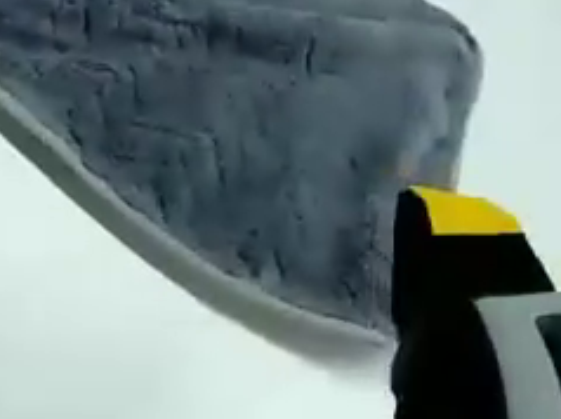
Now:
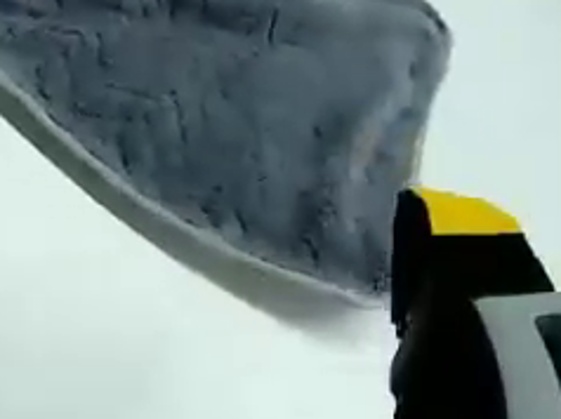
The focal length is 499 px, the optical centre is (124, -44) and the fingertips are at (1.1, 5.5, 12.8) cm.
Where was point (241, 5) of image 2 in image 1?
[275, 34]
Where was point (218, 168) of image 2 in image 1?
[254, 209]
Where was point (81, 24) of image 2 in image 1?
[111, 58]
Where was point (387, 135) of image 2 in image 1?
[422, 167]
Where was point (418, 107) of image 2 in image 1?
[452, 135]
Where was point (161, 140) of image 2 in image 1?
[198, 183]
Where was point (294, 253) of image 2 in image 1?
[333, 296]
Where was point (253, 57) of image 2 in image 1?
[290, 88]
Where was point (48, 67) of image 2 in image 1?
[80, 108]
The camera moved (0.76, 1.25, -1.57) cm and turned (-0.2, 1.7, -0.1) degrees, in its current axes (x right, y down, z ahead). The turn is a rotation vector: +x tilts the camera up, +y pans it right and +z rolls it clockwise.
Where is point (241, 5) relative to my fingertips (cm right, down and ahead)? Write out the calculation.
Same point in image 1: (275, 34)
Lens distortion: small
Without the rotation = (275, 34) rotated by (0.2, -1.7, 0.1) degrees = (259, 32)
Shift in y = 32 − 5 = 27 px
Pixels from centre = 32 − (-44) = 76 px
Depth = (focal length × move down − pixels from centre × move ahead) / shift = (499 × 1.25 − 76 × (-1.57)) / 27 = (623.75 − (-119.32)) / 27 = 743.07 / 27 = 27.5 cm
Right of the camera ≈ 6.6 cm
Down from the camera ≈ 2.8 cm
Offset = (right, down, depth) − fingertips = (6.6, 2.8, 27.5) − (1.1, 5.5, 12.8) = (5.5, -2.7, 14.7) cm
If I closed now, would that point be between the fingertips? no
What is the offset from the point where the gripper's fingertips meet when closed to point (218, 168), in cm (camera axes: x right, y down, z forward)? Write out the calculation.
Same point in image 1: (254, 209)
Lens distortion: too large to triangulate
Depth ≈ 20.2 cm
Right of the camera ≈ 4.1 cm
Down from the camera ≈ 9.3 cm
Offset = (right, down, depth) − fingertips = (4.1, 9.3, 20.2) − (1.1, 5.5, 12.8) = (3.0, 3.8, 7.4) cm
If I closed now, would that point be between the fingertips? no
